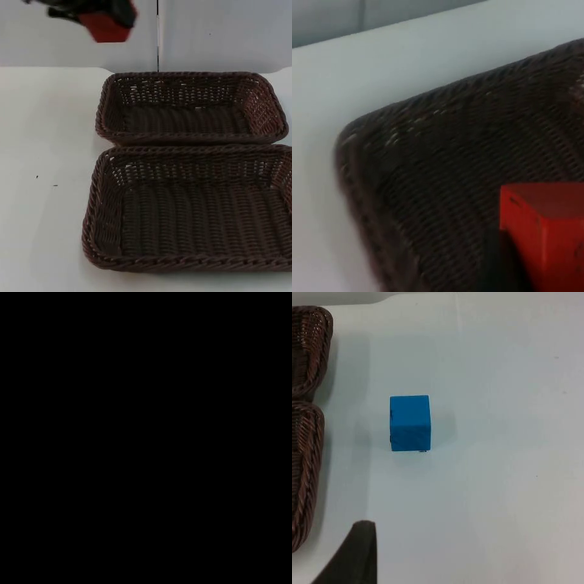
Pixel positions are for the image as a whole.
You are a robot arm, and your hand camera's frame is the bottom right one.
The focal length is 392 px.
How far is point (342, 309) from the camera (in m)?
0.707
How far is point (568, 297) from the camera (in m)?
0.681
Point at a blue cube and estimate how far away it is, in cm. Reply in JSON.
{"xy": [410, 422], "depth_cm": 45.3}
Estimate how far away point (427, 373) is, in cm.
57.8
